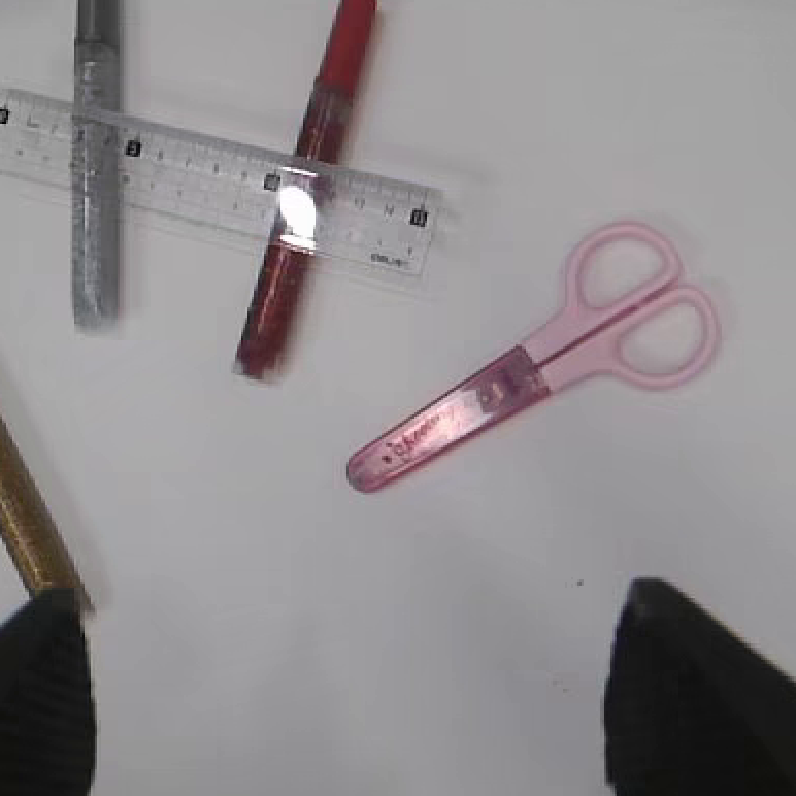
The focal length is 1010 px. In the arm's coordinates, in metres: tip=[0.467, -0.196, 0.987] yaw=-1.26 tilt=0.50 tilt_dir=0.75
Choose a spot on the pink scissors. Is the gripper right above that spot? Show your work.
Pink scissors: pixel (576, 347)
Going straight down, the gripper lands at: (476, 492)
Offset right in the image ≈ 0.031 m
Offset up in the image ≈ 0.046 m
Image right, in the arm's axes = (cos(yaw), sin(yaw)) = (cos(-1.26), sin(-1.26)) = (0.306, -0.952)
Image up, in the arm's axes = (-sin(yaw), cos(yaw)) = (0.952, 0.306)
Move = offset right × image right + offset up × image up = 0.031 × (0.306, -0.952) + 0.046 × (0.952, 0.306) = (0.053, -0.015) m
Goal = tip + move = (0.467, -0.196) + (0.053, -0.015) = (0.520, -0.211) m
Distance to move = √(0.053² + (-0.015)²) = 0.055 m
Lined up (within 0.02 m)? 0.055 ≥ 0.02, so no
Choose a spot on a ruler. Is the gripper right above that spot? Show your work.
Ruler: pixel (199, 180)
Going straight down, the gripper lands at: (476, 492)
Offset right in the image ≈ -0.090 m
Offset up in the image ≈ 0.102 m
Image right, in the arm's axes = (cos(yaw), sin(yaw)) = (cos(-1.26), sin(-1.26)) = (0.306, -0.952)
Image up, in the arm's axes = (-sin(yaw), cos(yaw)) = (0.952, 0.306)
Move = offset right × image right + offset up × image up = -0.090 × (0.306, -0.952) + 0.102 × (0.952, 0.306) = (0.070, 0.117) m
Goal = tip + move = (0.467, -0.196) + (0.070, 0.117) = (0.537, -0.079) m
Distance to move = √(0.070² + 0.117²) = 0.136 m
Lined up (within 0.02 m)? 0.136 ≥ 0.02, so no
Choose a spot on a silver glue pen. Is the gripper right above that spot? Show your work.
Silver glue pen: pixel (93, 161)
Going straight down, the gripper lands at: (476, 492)
Offset right in the image ≈ -0.126 m
Offset up in the image ≈ 0.111 m
Image right, in the arm's axes = (cos(yaw), sin(yaw)) = (cos(-1.26), sin(-1.26)) = (0.306, -0.952)
Image up, in the arm's axes = (-sin(yaw), cos(yaw)) = (0.952, 0.306)
Move = offset right × image right + offset up × image up = -0.126 × (0.306, -0.952) + 0.111 × (0.952, 0.306) = (0.067, 0.154) m
Goal = tip + move = (0.467, -0.196) + (0.067, 0.154) = (0.534, -0.042) m
Distance to move = √(0.067² + 0.154²) = 0.168 m
Lined up (within 0.02 m)? 0.168 ≥ 0.02, so no
